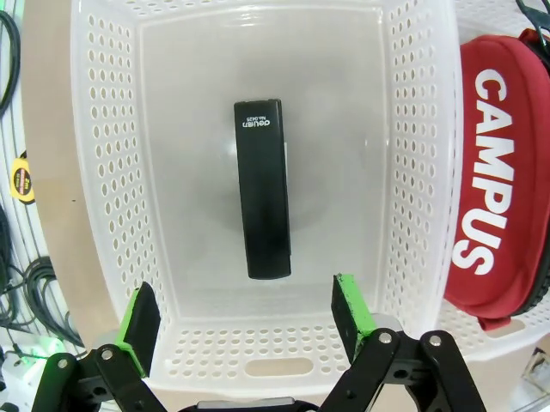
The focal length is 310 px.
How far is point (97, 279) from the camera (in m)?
0.258
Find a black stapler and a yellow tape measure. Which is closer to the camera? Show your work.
Black stapler: pixel (262, 185), depth: about 18.8 cm
Yellow tape measure: pixel (21, 178), depth: about 32.7 cm
Comparison: 18.8 < 32.7
Answer: black stapler
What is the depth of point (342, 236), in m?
0.243
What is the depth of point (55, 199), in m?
0.234
